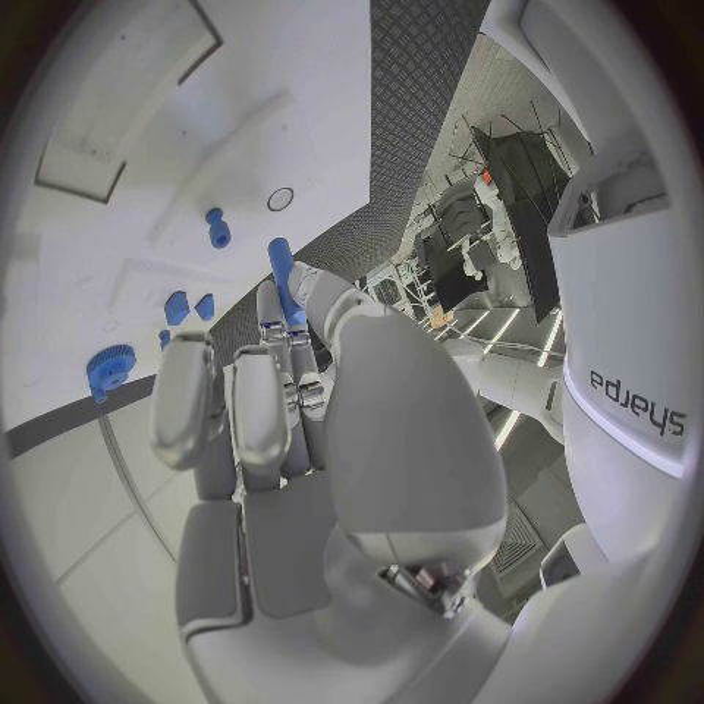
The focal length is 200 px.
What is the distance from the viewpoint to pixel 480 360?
16.23 inches
